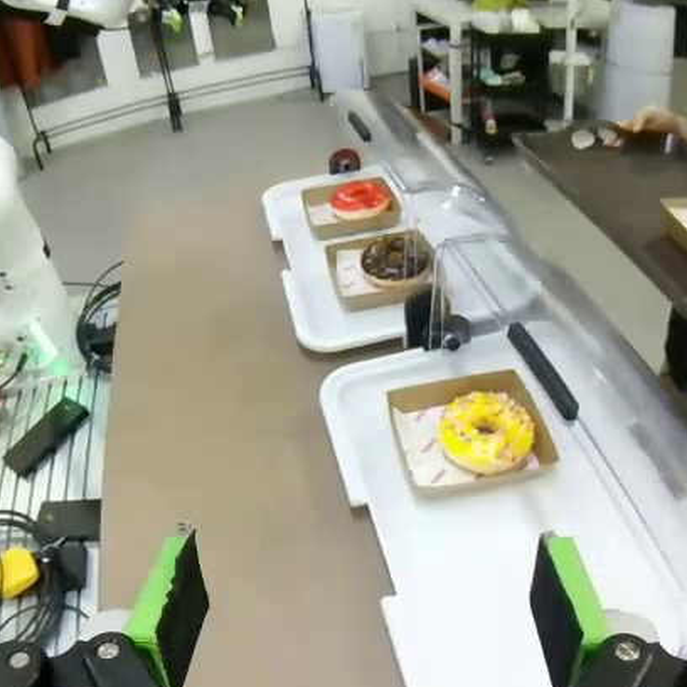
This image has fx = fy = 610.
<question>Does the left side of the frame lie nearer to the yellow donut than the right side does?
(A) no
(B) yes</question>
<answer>A</answer>
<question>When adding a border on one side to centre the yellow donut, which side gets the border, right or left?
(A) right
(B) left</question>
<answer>A</answer>
